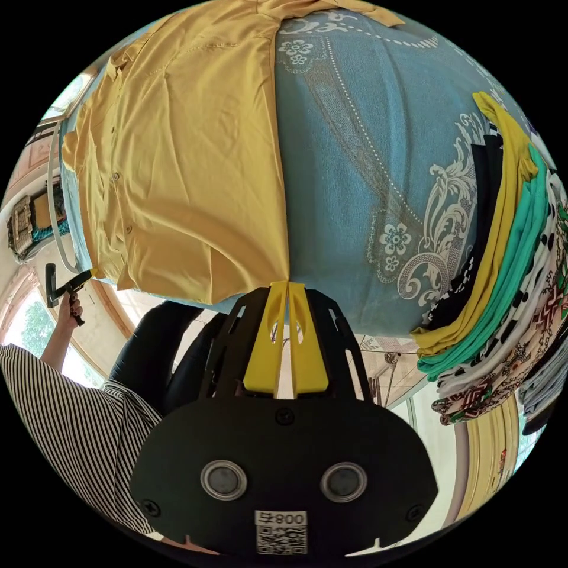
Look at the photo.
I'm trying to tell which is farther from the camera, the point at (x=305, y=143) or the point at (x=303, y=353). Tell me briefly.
It's the point at (x=305, y=143).
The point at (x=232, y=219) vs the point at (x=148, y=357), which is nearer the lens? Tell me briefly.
The point at (x=232, y=219) is nearer the lens.
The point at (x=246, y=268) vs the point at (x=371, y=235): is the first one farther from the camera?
yes
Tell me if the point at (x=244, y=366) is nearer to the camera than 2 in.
no
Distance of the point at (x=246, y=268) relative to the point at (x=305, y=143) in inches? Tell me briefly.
I'd say 5.7 in.
